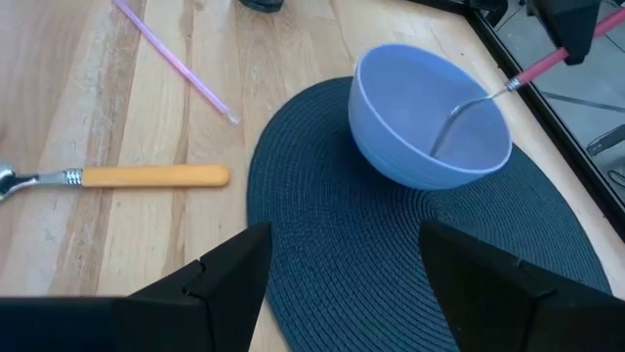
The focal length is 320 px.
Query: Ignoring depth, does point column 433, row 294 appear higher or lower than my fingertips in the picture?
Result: Point column 433, row 294 is lower in the picture.
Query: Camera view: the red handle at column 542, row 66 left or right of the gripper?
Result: Right.
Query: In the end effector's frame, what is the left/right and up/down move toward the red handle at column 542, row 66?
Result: The gripper should go 0.171 m to the right and 0.050 m up.
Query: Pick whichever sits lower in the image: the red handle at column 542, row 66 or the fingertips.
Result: In the image, the fingertips appear lower than the red handle at column 542, row 66.
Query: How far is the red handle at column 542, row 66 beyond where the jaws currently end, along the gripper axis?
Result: Still 0.170 m.
